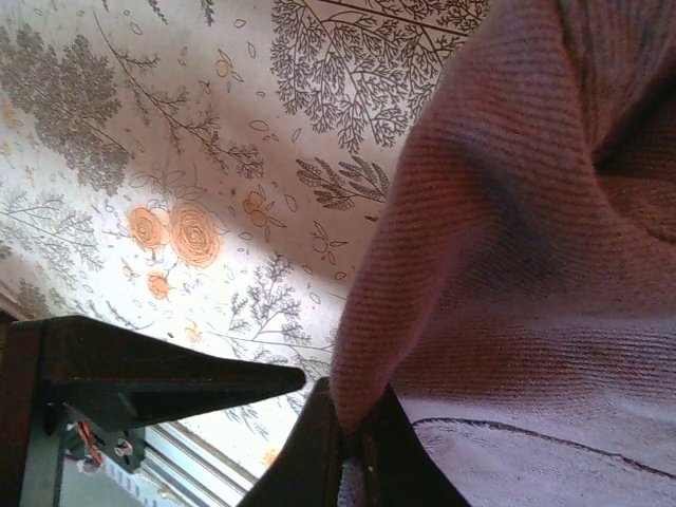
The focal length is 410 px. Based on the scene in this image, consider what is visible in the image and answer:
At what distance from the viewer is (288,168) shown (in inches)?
7.52

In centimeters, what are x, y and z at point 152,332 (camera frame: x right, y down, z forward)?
(-13.1, 5.2, 28.7)

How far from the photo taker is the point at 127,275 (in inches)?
10.99

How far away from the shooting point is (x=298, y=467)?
0.06m

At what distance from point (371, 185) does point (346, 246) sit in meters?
0.03

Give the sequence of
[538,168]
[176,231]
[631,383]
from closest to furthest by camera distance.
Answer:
[538,168], [631,383], [176,231]

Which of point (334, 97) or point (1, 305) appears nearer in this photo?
point (334, 97)

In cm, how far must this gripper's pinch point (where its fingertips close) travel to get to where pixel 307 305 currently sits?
11.8

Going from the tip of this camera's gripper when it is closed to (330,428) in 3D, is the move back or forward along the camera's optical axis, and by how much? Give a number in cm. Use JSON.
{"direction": "back", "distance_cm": 2.9}

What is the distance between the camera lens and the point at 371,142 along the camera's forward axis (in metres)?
0.17

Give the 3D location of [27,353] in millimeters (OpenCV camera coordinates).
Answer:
(-83, 26, 108)

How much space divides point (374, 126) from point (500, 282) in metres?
0.08

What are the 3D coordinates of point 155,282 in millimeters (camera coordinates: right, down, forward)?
(-120, 16, 267)

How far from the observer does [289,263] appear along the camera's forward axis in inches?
8.22

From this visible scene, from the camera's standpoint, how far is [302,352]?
22.5 cm

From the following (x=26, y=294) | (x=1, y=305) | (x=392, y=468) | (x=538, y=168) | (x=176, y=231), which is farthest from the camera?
(x=1, y=305)

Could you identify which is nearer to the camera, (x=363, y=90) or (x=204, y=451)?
(x=363, y=90)

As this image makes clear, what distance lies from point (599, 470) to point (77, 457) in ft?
1.43

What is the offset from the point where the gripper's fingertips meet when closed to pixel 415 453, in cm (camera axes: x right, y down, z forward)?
(0.9, -0.4, -3.8)

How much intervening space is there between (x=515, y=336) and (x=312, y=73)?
0.13 meters

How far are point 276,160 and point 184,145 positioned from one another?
0.06m

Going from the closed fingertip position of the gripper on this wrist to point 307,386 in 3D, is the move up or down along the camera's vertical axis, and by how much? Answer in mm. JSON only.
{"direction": "down", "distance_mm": 40}

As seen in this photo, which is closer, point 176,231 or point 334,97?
point 334,97

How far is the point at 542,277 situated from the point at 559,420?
2.70 inches

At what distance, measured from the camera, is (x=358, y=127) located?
0.17m

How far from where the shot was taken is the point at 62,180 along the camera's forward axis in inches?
11.00

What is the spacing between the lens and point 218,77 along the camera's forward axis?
193 mm
